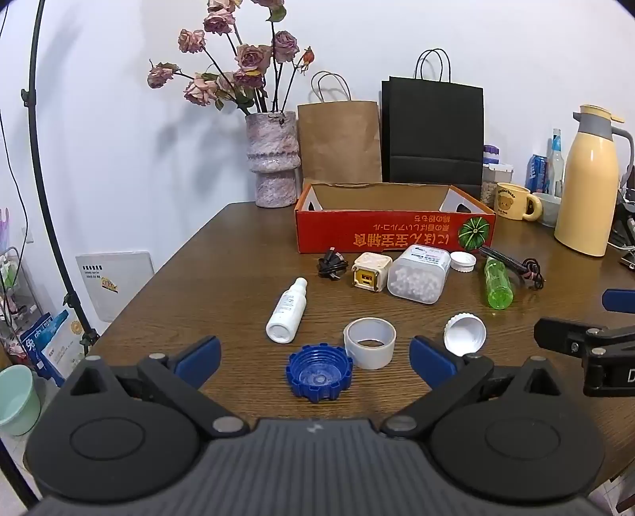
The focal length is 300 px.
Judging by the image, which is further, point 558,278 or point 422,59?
point 422,59

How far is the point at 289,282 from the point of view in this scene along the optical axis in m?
0.394

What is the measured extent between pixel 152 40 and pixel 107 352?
0.914 m

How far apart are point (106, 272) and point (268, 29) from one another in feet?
3.436

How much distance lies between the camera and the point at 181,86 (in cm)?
69.6

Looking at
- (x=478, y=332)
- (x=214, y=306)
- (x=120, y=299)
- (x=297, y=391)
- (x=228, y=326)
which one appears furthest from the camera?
(x=120, y=299)

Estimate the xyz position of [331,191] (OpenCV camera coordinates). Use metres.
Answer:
(0.035, -0.167, 0.652)

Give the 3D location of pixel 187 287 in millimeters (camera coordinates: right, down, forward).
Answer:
(-182, 32, 393)

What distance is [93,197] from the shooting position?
0.853 m

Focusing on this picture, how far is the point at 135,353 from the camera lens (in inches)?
10.56

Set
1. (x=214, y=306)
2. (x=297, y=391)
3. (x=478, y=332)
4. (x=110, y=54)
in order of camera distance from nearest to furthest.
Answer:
1. (x=297, y=391)
2. (x=478, y=332)
3. (x=214, y=306)
4. (x=110, y=54)

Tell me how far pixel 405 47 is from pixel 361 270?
2.256 feet

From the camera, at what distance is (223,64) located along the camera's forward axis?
667 millimetres

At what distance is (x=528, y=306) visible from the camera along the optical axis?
1.010ft

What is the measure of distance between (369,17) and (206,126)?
0.566 metres

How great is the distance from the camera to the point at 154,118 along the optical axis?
0.737 meters

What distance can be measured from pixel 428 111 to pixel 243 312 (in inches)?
24.52

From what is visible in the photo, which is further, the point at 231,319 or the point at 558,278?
the point at 558,278

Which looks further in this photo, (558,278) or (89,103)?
(89,103)

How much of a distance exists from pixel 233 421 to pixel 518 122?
3.366ft

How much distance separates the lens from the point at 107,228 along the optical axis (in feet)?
2.972

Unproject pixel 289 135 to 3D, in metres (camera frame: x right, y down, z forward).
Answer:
(-0.064, -0.315, 0.668)

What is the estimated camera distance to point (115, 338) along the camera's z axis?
0.288m
